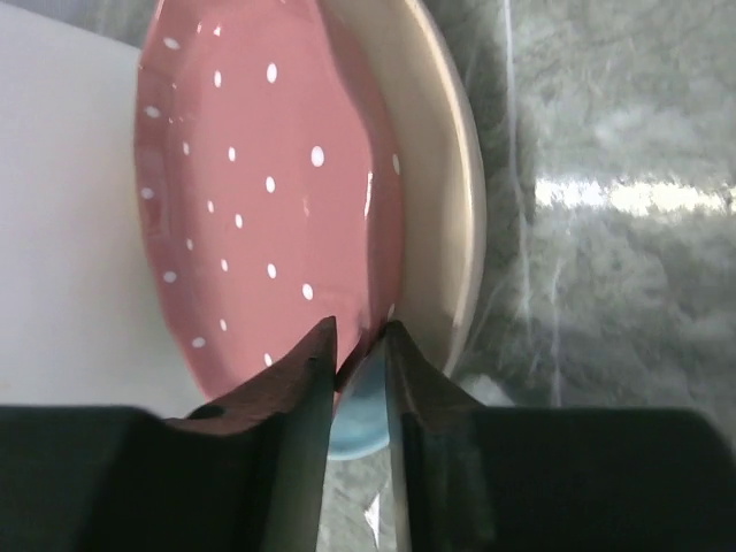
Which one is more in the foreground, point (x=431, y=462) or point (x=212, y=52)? Point (x=431, y=462).
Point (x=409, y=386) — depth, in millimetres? Roughly 88mm.
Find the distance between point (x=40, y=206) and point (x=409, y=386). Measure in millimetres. Somewhere around 224mm.
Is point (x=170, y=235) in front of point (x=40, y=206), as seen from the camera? no
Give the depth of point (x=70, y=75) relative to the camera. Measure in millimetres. About 232mm from the camera.
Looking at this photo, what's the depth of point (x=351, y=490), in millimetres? 205mm.
